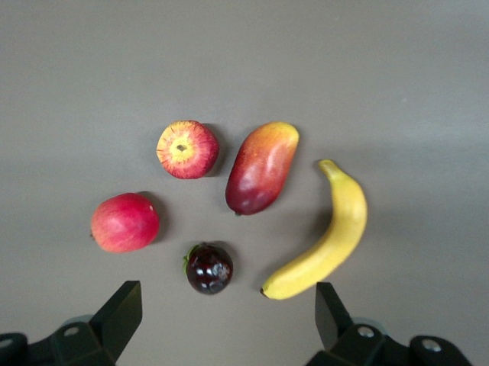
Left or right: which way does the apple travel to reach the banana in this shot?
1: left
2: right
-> 2
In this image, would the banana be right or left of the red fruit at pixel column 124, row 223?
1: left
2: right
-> 2
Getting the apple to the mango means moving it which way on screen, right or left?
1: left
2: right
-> 2
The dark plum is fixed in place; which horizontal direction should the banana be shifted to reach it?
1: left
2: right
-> 1
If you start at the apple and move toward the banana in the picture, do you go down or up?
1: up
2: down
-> 2
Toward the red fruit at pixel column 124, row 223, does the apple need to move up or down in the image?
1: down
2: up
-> 1
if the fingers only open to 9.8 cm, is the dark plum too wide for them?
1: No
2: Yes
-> 1
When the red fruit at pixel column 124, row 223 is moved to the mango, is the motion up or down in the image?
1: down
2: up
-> 2
